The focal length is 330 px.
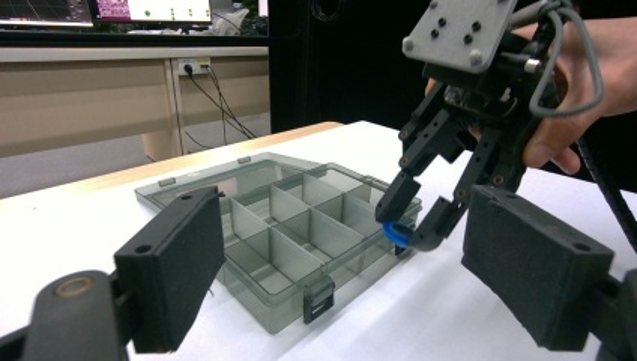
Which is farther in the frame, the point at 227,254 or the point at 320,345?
the point at 227,254

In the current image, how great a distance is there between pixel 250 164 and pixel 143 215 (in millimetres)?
167

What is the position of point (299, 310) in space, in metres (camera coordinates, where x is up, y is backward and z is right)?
(-0.095, -0.238, -0.014)

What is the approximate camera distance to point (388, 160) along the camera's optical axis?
0.57 m

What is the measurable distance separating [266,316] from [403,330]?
0.10 meters

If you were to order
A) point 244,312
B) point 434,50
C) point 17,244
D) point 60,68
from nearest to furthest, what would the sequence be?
point 434,50, point 244,312, point 17,244, point 60,68

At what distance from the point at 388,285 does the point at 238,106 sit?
1.28 m

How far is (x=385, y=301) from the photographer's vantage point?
26.4 cm

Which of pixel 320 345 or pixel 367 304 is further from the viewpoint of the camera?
pixel 367 304

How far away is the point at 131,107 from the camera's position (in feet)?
4.04

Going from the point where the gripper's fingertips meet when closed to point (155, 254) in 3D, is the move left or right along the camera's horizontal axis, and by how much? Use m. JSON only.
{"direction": "left", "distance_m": 0.040}

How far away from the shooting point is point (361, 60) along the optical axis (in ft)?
3.41

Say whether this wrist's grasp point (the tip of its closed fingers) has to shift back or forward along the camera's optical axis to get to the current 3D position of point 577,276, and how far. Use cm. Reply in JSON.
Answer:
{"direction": "back", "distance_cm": 4.8}

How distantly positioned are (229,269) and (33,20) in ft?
4.80

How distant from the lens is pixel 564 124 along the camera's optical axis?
0.18 m

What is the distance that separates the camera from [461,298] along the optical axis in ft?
0.89

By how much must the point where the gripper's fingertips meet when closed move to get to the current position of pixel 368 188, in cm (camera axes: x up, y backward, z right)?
(-0.2, -25.7, 4.7)

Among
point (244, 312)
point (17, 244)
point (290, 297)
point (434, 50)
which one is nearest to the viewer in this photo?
point (434, 50)

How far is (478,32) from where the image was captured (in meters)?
0.16

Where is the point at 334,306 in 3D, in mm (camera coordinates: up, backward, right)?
(-99, -257, 12)

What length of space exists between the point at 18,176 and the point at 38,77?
0.97 m

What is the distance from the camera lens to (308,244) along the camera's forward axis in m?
0.32

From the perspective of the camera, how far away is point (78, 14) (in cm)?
120.3

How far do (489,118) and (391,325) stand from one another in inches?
6.31

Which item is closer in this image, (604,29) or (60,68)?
(604,29)

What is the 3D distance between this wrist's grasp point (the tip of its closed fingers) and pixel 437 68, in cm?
11.6

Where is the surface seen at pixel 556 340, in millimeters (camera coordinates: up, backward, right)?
(-35, -70, 52)
